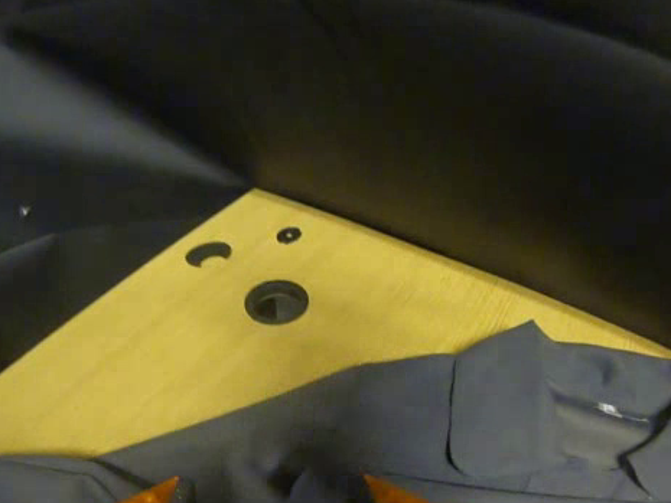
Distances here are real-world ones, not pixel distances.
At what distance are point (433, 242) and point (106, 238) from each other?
412mm

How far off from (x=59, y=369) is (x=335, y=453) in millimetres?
241

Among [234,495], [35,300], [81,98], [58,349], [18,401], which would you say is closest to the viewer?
[234,495]

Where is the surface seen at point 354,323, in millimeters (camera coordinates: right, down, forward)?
(16, 67, 376)

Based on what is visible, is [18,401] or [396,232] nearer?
[18,401]

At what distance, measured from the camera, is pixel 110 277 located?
23.57 inches

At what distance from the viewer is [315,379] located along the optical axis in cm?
30.5

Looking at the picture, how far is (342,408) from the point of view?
0.29 meters

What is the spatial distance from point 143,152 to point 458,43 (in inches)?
15.15

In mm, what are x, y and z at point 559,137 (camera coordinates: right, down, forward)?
(134, -78, 245)

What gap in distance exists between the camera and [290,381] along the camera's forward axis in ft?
1.08

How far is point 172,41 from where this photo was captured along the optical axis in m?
0.32

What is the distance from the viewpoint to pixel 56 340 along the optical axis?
350mm

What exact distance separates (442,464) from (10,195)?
585 millimetres

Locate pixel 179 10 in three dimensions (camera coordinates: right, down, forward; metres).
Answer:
(-0.107, -0.207, 0.289)

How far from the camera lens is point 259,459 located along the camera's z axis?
0.25 metres

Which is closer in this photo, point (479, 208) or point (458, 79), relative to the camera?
point (458, 79)

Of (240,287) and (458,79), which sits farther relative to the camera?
(240,287)

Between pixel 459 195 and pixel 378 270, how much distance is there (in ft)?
0.39

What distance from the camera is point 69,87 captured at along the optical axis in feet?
1.38

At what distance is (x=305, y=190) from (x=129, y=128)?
214 mm

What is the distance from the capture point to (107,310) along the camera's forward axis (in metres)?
0.38

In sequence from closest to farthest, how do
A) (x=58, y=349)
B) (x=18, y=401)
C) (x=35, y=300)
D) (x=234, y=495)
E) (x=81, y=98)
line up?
(x=234, y=495)
(x=18, y=401)
(x=58, y=349)
(x=81, y=98)
(x=35, y=300)
